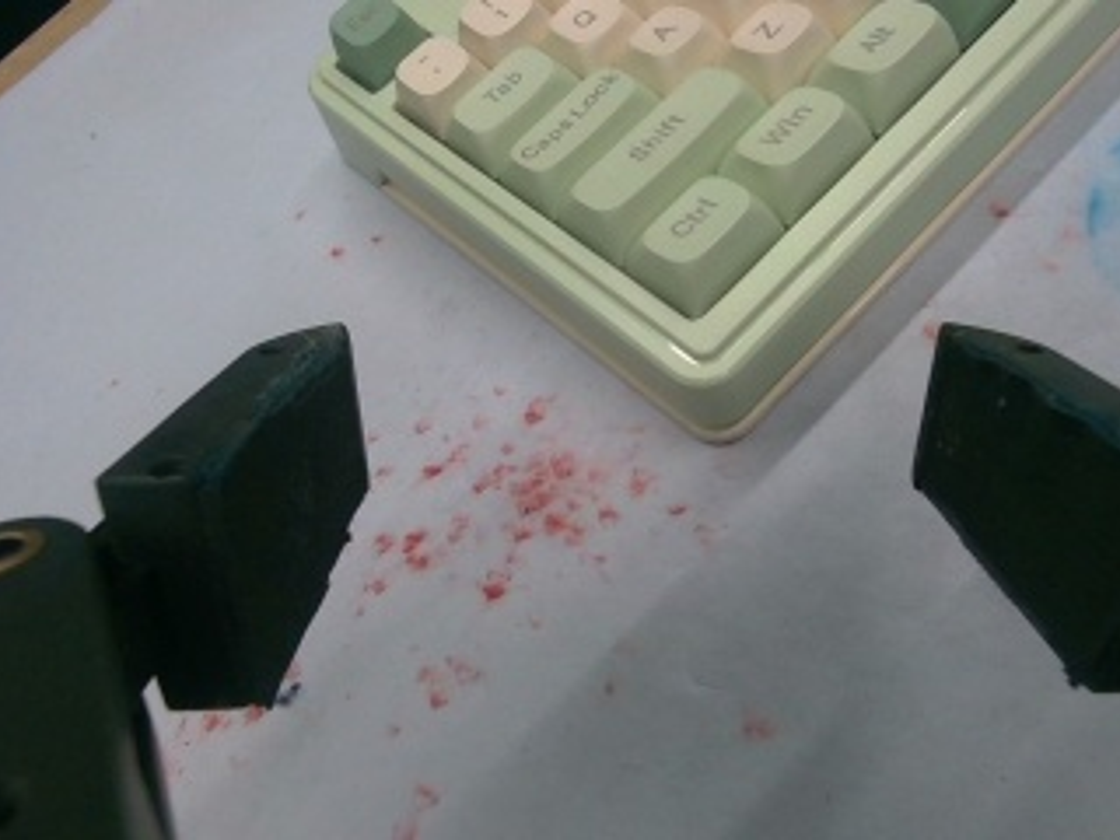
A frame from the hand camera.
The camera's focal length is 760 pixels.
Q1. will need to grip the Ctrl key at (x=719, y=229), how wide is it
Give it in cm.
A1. approximately 2.2 centimeters

